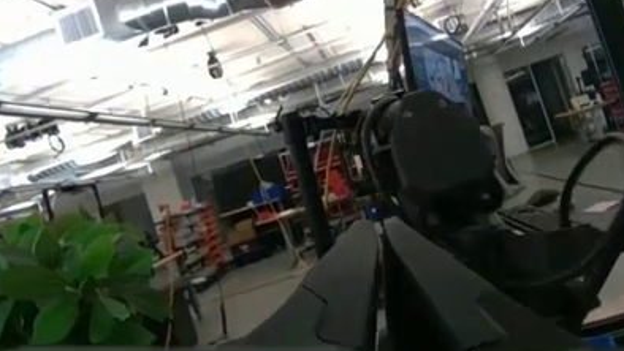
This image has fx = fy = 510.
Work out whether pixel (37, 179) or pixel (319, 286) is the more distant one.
pixel (37, 179)
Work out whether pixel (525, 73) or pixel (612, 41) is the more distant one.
pixel (525, 73)
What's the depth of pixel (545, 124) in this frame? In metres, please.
5.11 m
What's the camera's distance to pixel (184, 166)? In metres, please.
5.62 m
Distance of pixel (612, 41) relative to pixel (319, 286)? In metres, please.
0.82 m
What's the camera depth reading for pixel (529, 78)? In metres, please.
5.14 m
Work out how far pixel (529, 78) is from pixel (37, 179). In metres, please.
5.14 m
